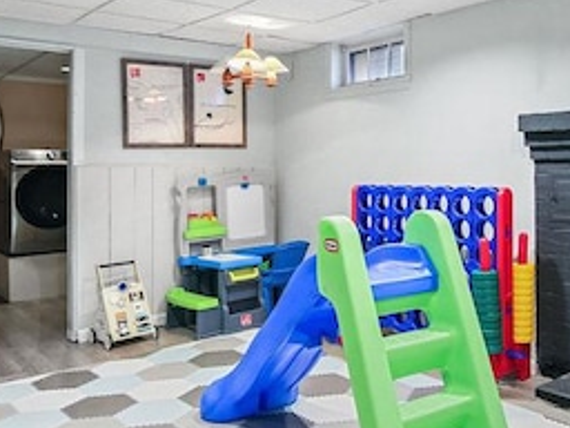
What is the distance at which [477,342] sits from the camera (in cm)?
256

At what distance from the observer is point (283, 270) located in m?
5.92

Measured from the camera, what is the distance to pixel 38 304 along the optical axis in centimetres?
739

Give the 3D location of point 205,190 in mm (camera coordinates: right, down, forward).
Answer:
(-711, -230, 6174)

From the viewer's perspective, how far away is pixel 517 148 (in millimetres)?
4284

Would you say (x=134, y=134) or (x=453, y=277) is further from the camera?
(x=134, y=134)

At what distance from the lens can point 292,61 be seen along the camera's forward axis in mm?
6469

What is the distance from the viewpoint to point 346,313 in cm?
240

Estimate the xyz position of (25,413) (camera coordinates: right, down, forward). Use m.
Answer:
(-1.49, 1.16, 3.99)

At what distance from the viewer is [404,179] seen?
5.18 meters

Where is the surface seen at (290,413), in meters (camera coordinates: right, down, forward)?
(0.06, 1.17, 3.81)

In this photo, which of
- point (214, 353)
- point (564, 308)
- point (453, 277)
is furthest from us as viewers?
point (214, 353)

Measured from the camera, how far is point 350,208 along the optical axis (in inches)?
225

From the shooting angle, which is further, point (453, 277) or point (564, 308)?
point (564, 308)

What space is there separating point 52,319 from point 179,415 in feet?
10.3

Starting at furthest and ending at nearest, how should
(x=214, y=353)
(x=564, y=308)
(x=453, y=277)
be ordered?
1. (x=214, y=353)
2. (x=564, y=308)
3. (x=453, y=277)

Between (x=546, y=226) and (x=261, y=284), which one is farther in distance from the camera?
(x=261, y=284)

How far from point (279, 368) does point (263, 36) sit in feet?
10.8

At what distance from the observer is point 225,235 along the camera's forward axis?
6.17 metres

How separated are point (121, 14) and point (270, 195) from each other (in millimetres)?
2336

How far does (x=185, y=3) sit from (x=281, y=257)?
7.96 ft

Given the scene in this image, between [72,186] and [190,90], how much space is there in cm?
140

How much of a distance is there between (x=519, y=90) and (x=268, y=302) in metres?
2.87
